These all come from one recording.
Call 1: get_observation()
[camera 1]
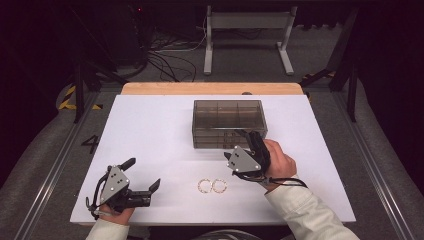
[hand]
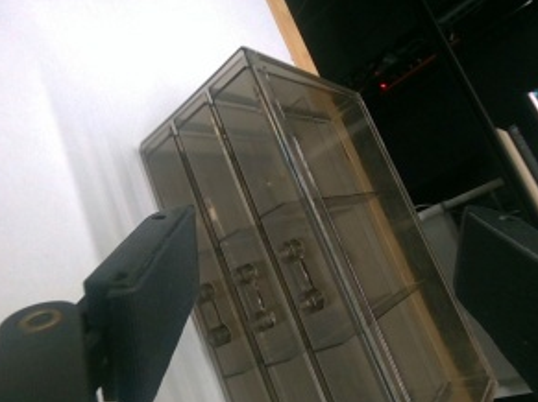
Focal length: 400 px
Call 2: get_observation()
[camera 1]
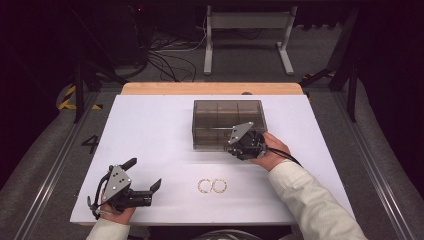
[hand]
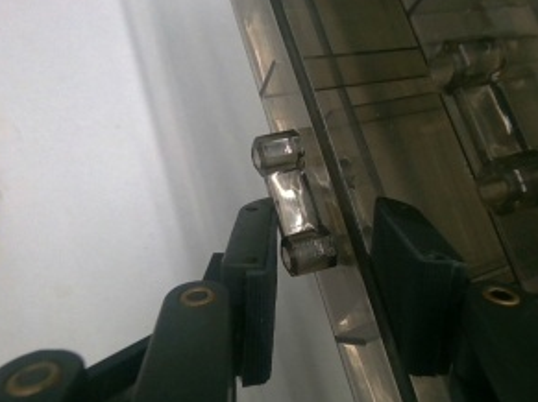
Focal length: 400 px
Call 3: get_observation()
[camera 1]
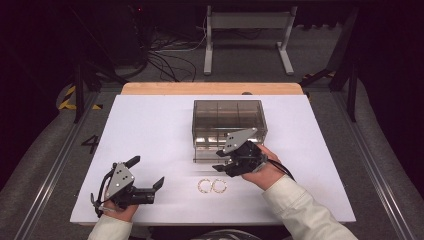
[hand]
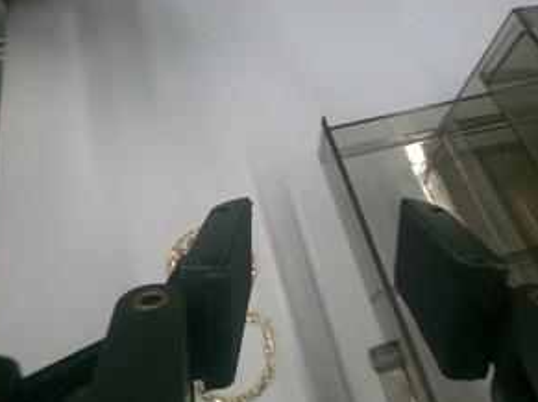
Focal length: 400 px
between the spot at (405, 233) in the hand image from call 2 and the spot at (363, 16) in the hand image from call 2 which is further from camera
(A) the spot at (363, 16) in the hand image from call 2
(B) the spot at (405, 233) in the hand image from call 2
A
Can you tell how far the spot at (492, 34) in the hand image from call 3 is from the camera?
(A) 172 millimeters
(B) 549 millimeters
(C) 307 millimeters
C
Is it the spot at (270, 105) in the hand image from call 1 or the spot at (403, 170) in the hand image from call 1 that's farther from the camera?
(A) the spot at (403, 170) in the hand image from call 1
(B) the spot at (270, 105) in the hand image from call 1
A
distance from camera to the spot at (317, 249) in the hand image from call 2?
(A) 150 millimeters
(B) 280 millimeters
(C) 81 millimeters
C
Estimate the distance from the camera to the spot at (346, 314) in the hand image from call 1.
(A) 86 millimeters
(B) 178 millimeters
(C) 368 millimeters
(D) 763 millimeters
B
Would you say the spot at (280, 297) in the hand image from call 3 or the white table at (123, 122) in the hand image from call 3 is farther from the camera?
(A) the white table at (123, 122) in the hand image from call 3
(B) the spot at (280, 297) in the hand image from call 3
A
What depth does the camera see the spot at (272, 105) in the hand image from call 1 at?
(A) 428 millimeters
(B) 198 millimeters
B
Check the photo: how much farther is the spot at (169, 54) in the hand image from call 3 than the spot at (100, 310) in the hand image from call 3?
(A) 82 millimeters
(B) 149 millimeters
A
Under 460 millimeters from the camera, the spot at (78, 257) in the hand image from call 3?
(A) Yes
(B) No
A
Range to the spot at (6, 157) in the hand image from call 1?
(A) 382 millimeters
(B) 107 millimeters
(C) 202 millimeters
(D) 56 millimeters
C
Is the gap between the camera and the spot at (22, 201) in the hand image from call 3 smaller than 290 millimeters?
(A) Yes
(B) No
A
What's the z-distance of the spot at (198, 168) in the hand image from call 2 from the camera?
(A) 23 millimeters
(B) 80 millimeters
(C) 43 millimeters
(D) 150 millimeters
D
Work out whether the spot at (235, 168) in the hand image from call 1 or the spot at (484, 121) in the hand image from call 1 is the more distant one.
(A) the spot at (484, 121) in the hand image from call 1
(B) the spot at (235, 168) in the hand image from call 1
A
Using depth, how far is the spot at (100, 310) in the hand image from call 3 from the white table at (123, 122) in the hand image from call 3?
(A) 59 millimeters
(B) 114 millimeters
B
